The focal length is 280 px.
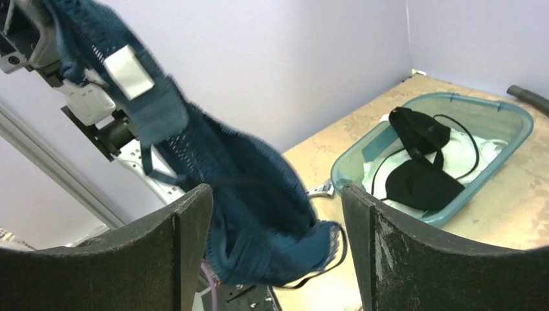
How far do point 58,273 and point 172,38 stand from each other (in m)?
0.693

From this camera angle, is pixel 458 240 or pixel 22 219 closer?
pixel 458 240

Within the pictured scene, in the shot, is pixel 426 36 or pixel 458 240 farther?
pixel 426 36

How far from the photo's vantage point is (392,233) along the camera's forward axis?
85 mm

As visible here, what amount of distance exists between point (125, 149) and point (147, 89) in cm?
43.5

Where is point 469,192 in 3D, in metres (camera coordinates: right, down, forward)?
(0.299, 0.051, 0.439)

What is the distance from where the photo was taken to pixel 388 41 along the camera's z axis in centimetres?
86.9

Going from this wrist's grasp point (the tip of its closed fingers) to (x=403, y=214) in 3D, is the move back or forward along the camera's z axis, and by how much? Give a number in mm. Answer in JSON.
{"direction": "back", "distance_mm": 50}

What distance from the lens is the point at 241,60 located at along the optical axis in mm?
723

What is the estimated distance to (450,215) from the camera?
0.429m

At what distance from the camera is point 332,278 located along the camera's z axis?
0.506m

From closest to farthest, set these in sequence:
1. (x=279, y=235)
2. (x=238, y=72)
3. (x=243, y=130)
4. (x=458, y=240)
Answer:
(x=458, y=240)
(x=279, y=235)
(x=238, y=72)
(x=243, y=130)

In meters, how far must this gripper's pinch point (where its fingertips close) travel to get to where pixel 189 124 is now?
0.061

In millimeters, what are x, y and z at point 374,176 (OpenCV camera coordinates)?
(208, 36, 616)

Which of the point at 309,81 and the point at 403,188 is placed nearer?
the point at 403,188

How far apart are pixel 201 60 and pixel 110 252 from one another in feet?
2.283

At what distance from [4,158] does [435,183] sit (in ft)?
3.405

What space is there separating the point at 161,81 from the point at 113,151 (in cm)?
44.0

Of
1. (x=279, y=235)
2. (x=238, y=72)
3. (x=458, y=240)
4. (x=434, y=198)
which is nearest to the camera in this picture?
(x=458, y=240)

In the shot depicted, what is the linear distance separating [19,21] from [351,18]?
77.8 centimetres

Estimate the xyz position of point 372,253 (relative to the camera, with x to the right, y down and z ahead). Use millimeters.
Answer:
(34, 34, 102)

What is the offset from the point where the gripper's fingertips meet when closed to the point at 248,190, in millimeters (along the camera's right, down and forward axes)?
(-19, 5, 39)

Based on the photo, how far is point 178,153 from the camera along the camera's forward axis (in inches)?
6.40

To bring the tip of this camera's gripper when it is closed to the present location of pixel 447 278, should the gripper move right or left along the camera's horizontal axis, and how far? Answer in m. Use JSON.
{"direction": "right", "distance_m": 0.036}

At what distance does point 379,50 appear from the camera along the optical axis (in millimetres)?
871

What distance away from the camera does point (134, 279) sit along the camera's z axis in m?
0.070

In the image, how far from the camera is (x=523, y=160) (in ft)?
1.765
